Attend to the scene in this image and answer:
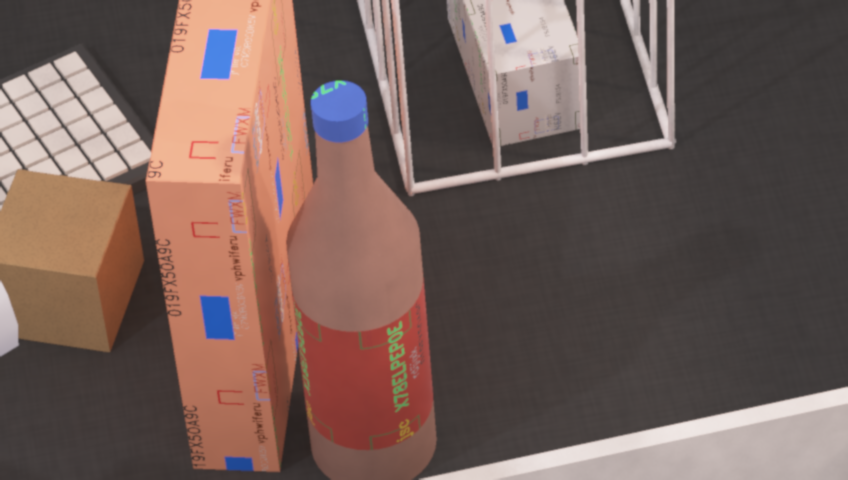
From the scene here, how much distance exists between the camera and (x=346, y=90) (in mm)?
2007

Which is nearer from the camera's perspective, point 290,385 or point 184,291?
point 184,291

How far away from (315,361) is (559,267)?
0.24 meters

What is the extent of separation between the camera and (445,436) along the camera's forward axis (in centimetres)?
222.8

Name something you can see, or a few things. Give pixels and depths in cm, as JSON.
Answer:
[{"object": "bottle", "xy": [359, 306], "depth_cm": 207.4}]

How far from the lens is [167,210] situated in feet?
6.70

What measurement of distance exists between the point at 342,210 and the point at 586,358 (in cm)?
27.8

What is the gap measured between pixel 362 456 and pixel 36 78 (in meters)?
0.40

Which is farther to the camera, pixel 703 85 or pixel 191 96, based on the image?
pixel 703 85

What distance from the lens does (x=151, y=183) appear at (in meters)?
2.03

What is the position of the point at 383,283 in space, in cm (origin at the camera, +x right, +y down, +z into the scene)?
(-2.3, 2.4, 206.6)

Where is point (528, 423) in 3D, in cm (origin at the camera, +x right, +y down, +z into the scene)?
(6.3, 11.1, 223.1)

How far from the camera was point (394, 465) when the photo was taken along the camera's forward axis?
2190 mm

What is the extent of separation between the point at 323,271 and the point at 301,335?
0.07m

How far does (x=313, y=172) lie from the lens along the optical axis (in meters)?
2.38

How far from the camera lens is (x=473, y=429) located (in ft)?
7.32

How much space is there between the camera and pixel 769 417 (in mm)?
2073

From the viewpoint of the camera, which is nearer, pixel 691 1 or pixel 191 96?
pixel 191 96
